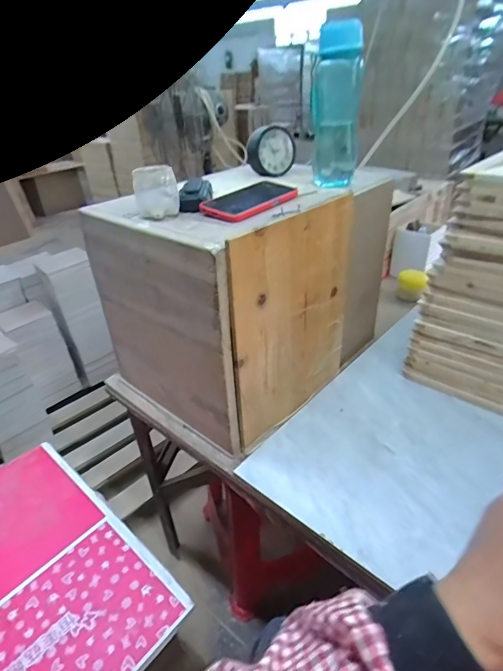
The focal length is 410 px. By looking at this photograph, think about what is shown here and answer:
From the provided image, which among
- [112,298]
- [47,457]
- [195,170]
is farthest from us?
[195,170]

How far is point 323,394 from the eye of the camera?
0.801 metres

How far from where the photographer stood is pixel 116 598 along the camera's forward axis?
0.754m

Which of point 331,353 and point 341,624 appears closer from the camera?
point 341,624

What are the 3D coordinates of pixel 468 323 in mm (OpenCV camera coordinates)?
(375, -21, 702)

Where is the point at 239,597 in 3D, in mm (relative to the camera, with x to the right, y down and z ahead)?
(-32, 705, 1090)

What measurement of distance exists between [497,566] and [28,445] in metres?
1.599

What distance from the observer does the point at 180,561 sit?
3.981ft

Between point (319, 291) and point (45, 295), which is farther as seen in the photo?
point (45, 295)

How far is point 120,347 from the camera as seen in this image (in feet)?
2.649

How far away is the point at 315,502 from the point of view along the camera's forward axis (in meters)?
0.590

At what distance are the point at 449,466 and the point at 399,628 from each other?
453 mm

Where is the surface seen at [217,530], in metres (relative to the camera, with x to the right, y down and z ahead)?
(-0.099, 0.570, 1.184)

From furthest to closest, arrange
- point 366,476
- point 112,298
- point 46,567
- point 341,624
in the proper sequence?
point 46,567 > point 112,298 > point 366,476 > point 341,624

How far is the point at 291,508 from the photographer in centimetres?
58.4

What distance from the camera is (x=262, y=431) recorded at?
2.298 feet

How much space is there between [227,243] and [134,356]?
37.8 cm

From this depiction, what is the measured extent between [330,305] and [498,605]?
54.4cm

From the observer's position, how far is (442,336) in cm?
73.8

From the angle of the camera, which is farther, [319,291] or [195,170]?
[195,170]

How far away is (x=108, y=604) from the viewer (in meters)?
0.745

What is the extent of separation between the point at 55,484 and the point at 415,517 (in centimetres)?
81.2

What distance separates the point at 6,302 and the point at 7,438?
1.751 ft
